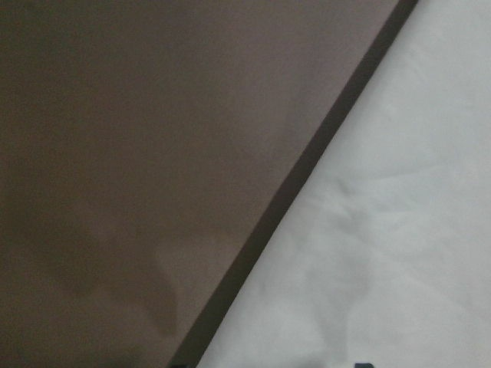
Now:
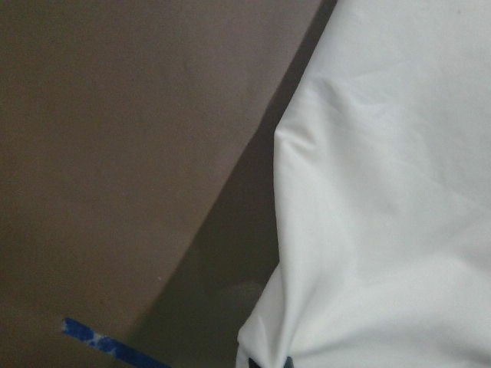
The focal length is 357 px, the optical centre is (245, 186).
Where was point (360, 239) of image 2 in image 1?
out of view
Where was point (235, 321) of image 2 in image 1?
out of view
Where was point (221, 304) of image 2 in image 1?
out of view
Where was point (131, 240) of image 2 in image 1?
out of view
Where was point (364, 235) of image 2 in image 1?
out of view
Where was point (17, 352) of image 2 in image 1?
out of view
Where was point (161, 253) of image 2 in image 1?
out of view
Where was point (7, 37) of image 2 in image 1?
out of view
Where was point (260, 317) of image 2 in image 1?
out of view
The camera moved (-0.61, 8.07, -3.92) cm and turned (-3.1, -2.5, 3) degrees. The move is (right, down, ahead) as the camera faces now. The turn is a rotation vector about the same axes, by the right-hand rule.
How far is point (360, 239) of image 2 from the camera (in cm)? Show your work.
In image 1: out of view, so can't triangulate
Depth by eye ≈ 22.7 cm
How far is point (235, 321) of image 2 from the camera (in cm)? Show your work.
In image 1: out of view, so can't triangulate
Depth by eye ≈ 22.7 cm
